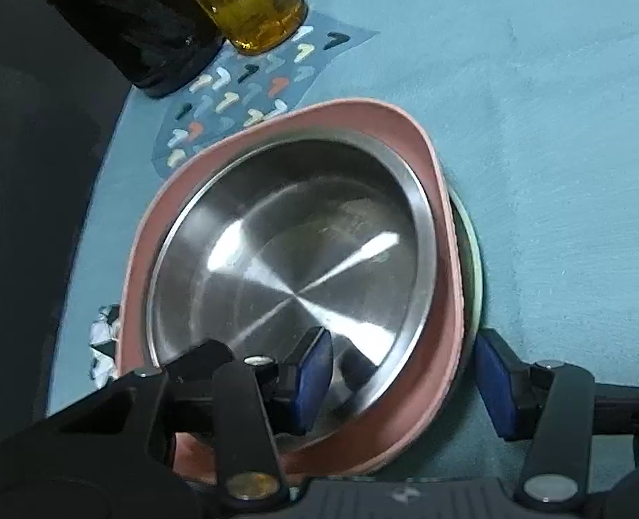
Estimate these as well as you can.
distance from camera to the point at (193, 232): 18.6cm
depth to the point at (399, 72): 21.8cm
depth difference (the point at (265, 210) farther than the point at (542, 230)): 2.8cm
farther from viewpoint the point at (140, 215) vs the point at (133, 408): The point at (140, 215)
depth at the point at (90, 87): 43.7cm
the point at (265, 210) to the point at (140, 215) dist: 11.5cm
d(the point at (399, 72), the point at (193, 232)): 11.6cm
